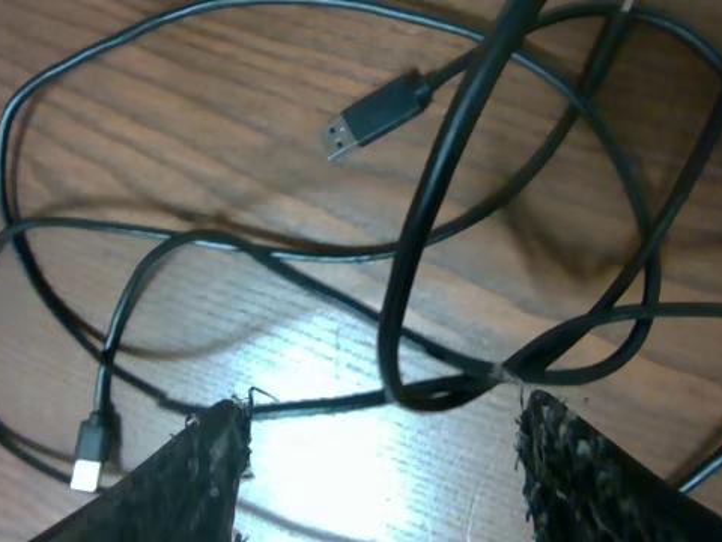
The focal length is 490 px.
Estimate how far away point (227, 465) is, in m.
0.09
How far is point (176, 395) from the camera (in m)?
0.22
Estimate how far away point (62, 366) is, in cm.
23.6
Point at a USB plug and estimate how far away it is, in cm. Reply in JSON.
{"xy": [397, 100], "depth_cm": 17.7}
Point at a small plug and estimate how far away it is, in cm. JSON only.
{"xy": [97, 429], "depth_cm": 22.9}
